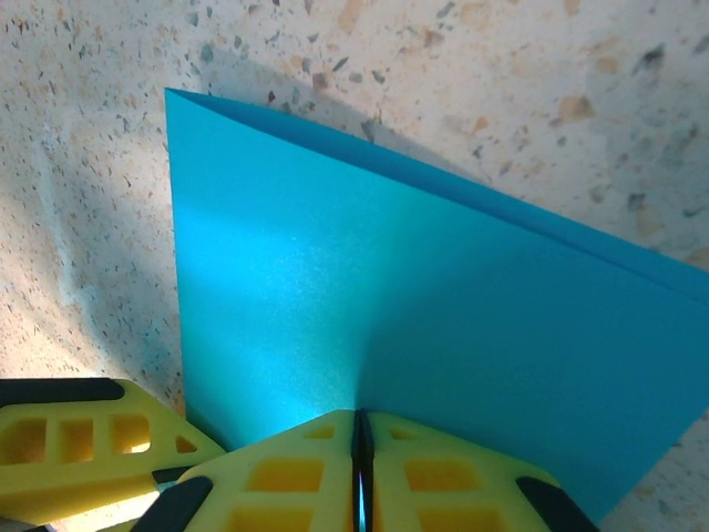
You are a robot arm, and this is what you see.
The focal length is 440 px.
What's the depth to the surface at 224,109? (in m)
~0.083m
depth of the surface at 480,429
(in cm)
~7.3cm
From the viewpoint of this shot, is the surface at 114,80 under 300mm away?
yes
